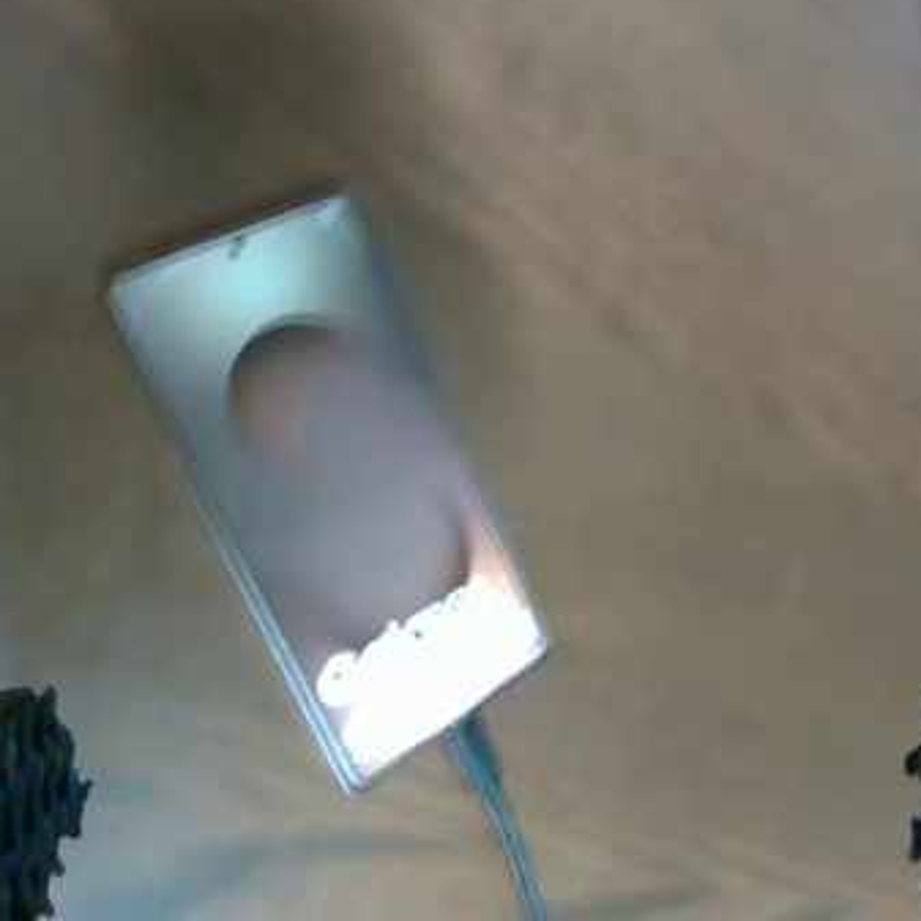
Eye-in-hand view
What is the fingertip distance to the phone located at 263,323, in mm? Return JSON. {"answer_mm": 183}
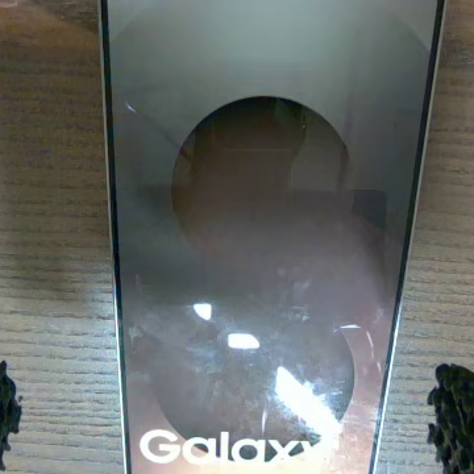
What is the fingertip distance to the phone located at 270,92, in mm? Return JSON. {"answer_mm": 69}
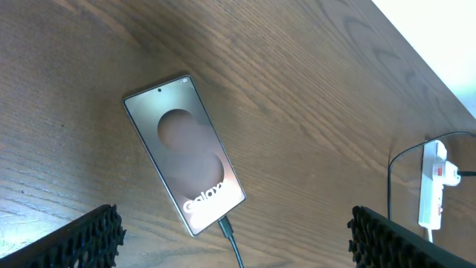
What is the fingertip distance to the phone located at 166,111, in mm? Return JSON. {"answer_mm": 185}
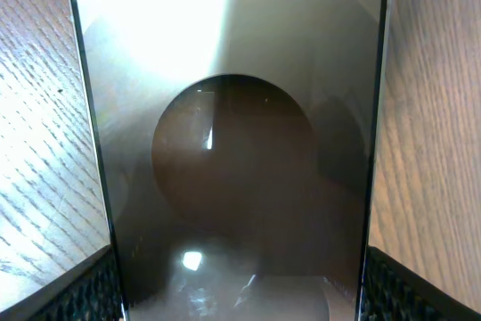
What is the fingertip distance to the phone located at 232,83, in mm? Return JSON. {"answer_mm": 57}
